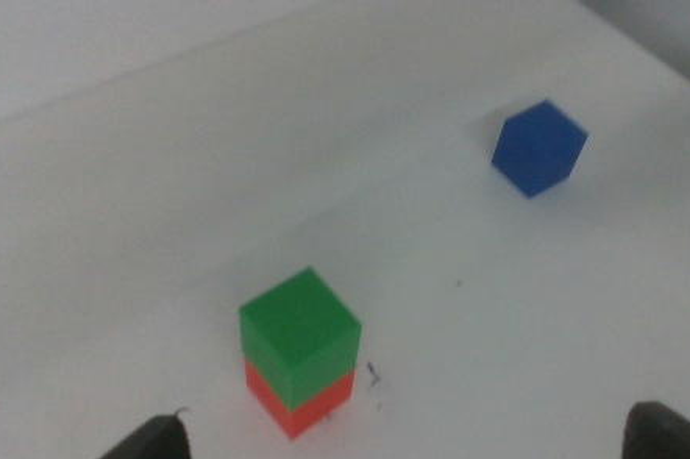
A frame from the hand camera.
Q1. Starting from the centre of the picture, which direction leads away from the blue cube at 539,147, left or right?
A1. Left

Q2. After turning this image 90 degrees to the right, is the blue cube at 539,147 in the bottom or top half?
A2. Bottom

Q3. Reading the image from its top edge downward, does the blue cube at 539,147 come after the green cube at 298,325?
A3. No

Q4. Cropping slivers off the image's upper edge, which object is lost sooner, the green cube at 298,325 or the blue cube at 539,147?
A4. The blue cube

